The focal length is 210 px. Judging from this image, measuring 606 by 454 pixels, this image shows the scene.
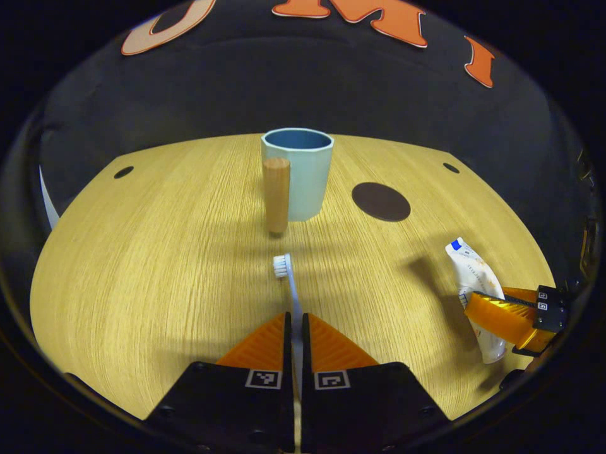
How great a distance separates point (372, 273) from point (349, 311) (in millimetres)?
56

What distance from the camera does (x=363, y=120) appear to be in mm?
442

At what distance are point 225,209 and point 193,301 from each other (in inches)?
5.55

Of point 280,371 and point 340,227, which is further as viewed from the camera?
point 340,227

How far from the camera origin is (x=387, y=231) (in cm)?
24.6

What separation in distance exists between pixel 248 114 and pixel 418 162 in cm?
43.1

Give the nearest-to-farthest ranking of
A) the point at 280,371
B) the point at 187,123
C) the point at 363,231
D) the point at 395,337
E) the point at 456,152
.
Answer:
the point at 280,371 → the point at 395,337 → the point at 363,231 → the point at 187,123 → the point at 456,152

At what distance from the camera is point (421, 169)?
392 mm

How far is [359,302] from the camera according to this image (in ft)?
0.576

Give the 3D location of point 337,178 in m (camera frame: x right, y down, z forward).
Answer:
(0.057, -0.092, 0.321)

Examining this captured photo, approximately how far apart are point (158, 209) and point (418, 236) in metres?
0.375

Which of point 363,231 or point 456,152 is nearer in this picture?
point 363,231

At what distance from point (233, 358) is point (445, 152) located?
0.795 metres

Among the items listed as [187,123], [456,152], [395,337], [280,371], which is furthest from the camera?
[456,152]

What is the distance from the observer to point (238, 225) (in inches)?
9.19

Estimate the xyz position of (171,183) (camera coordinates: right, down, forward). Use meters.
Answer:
(-0.229, -0.089, 0.292)

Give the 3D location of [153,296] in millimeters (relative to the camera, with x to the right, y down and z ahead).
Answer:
(-156, 81, 156)

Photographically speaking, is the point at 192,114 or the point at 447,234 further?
the point at 192,114

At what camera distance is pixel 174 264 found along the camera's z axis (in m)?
0.186

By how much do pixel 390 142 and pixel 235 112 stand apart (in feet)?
1.380

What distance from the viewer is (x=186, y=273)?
181 mm

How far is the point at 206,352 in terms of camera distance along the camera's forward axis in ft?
0.418

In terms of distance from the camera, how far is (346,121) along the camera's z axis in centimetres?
44.6
